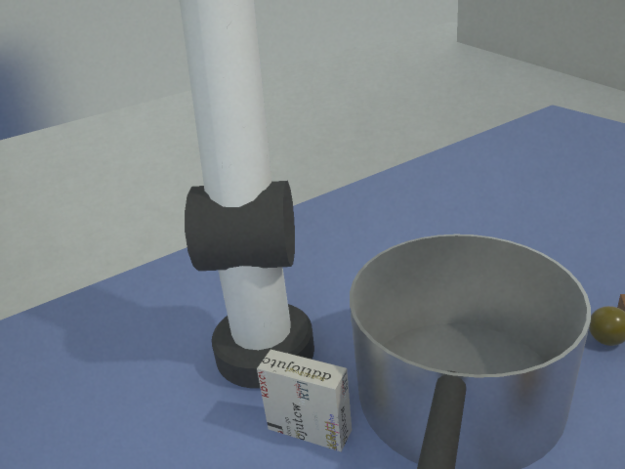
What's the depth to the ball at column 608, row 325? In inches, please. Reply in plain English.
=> Maybe 22.7 inches.
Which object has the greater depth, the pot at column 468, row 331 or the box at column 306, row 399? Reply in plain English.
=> Probably the pot.
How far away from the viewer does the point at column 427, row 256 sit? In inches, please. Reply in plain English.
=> 23.6 inches, roughly.
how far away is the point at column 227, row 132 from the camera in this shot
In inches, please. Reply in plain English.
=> It's about 19.4 inches away.
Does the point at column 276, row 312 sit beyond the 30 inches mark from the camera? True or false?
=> False
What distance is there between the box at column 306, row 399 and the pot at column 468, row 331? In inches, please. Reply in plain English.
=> About 8.7 inches, straight-line.
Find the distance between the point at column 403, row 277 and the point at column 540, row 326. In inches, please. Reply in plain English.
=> Somewhere around 5.5 inches.
